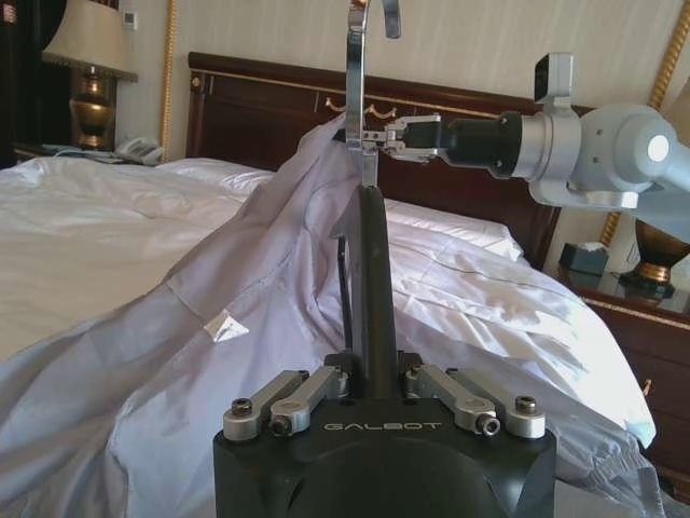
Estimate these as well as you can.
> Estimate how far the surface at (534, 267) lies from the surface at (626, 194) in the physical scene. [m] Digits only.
1.55
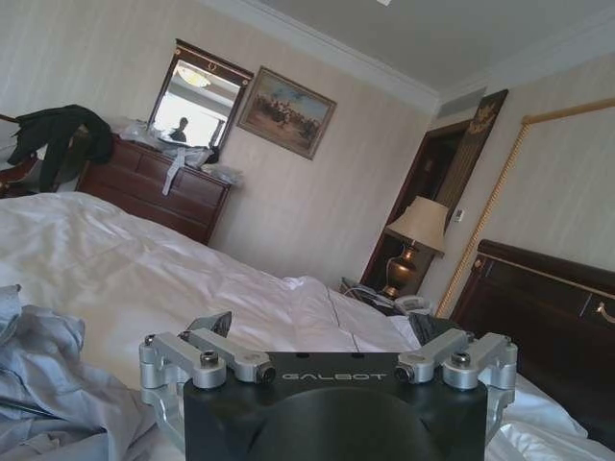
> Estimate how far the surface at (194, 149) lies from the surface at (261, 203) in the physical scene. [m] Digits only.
0.86
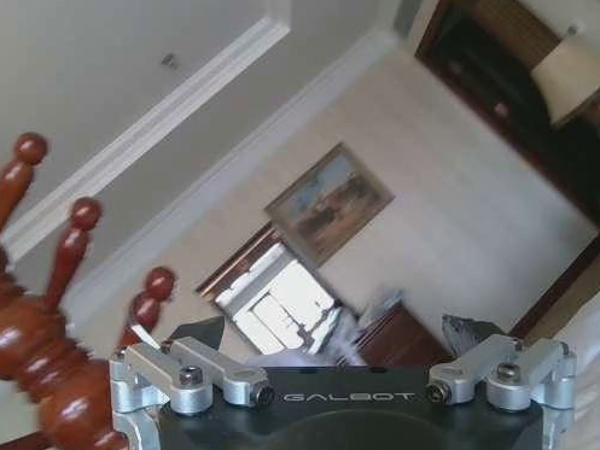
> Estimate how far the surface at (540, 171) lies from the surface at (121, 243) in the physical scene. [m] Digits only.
3.23
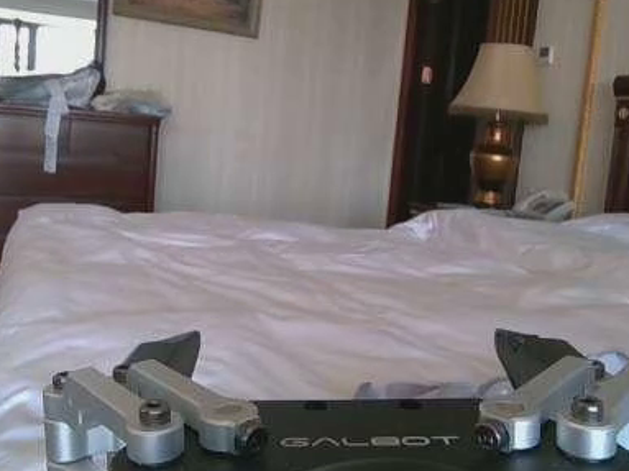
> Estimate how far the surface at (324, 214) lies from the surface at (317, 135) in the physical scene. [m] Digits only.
0.50
